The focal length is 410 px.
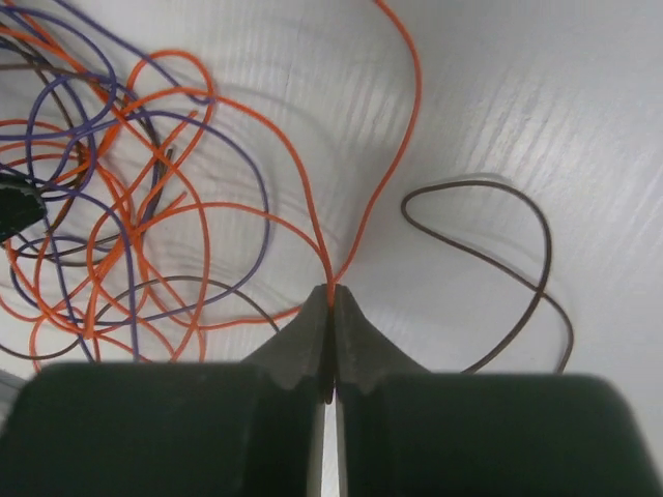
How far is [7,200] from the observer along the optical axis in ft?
0.481

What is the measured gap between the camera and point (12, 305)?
0.722ft

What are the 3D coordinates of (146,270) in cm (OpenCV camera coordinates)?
(-9.0, 1.2, 19.3)

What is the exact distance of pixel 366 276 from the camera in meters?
0.177

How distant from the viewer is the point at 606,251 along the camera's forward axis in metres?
0.155

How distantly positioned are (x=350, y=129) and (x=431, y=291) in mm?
75

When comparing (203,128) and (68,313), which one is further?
(68,313)

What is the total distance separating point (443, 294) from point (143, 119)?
146 mm

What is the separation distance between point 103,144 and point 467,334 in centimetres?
17.9

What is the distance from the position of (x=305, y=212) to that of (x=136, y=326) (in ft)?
0.344

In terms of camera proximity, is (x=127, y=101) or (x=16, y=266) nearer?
(x=127, y=101)

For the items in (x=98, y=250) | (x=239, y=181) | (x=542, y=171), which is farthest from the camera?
(x=98, y=250)

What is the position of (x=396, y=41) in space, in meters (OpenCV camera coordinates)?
(0.021, -0.072, 0.144)

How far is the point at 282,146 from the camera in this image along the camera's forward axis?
16.4cm

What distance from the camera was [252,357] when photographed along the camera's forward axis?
8.5cm

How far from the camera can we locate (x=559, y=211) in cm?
15.3

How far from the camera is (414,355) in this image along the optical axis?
186mm

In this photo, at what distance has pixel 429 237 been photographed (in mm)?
166

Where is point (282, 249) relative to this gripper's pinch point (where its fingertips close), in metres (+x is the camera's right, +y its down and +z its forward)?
(-0.022, -0.016, 0.030)

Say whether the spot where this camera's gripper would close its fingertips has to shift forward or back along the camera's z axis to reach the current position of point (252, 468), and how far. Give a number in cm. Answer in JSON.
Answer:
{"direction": "back", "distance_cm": 11.4}

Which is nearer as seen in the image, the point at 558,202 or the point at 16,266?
the point at 558,202

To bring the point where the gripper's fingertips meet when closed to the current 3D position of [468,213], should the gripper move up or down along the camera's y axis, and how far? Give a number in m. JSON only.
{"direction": "up", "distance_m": 0.030}

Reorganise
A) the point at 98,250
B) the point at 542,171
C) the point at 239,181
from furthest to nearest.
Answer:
1. the point at 98,250
2. the point at 239,181
3. the point at 542,171

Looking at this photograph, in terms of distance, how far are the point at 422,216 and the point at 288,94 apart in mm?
71

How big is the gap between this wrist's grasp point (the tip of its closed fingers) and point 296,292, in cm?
4.0

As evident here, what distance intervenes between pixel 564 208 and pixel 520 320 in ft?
0.163

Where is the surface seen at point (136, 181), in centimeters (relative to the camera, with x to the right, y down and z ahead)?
(-8.7, -2.8, 17.6)
